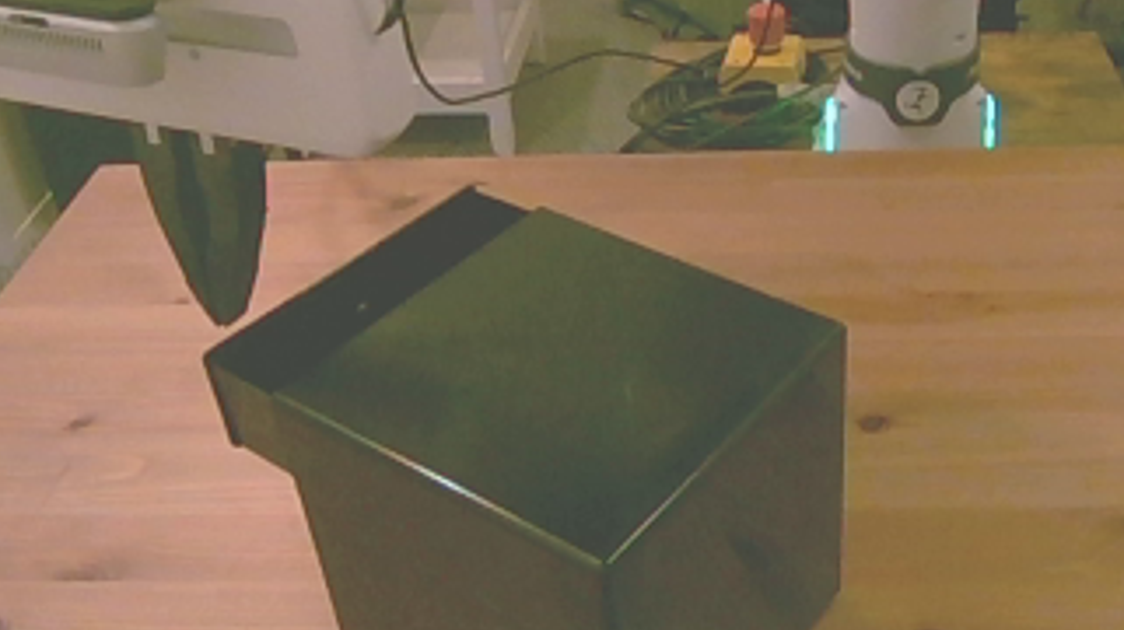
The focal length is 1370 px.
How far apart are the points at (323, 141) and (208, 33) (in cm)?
6.0
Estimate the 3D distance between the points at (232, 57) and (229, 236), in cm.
9.0
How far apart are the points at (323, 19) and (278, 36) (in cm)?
2.6
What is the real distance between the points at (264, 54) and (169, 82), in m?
0.050
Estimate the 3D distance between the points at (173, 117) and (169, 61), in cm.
2.5
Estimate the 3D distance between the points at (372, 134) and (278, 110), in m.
0.040
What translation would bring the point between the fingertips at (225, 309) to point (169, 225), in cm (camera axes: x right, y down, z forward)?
-1.4, -3.7, -2.7
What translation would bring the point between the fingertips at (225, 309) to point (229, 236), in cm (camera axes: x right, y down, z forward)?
1.3, -3.2, -3.3
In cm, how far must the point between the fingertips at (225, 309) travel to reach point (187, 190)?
6.3
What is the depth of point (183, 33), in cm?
52.6
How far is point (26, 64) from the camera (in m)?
0.561
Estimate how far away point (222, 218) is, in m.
0.571
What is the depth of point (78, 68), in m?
0.552
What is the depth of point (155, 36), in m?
0.531
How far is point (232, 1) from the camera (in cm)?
51.0
